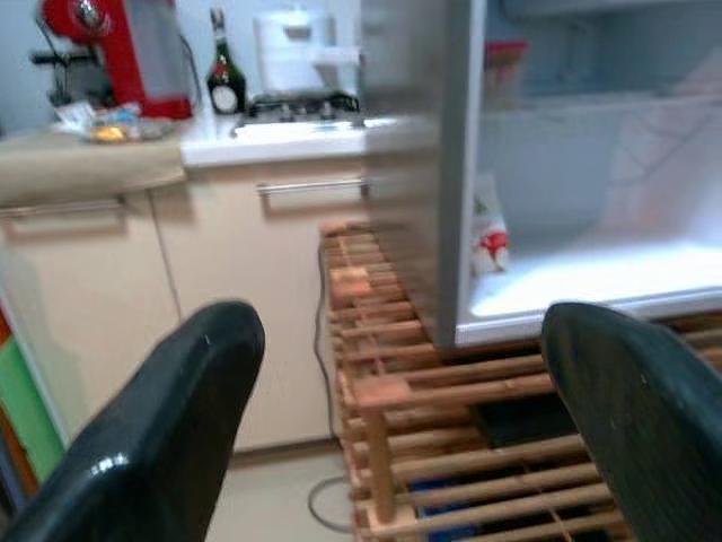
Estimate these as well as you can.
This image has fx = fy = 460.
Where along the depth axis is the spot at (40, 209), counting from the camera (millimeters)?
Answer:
Maybe 770 mm.
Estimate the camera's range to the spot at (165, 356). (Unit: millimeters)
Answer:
71 mm.
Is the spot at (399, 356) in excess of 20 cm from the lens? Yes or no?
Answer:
yes
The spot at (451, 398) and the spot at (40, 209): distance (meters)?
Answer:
About 0.752 m apart.
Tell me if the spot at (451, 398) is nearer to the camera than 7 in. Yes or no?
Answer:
no
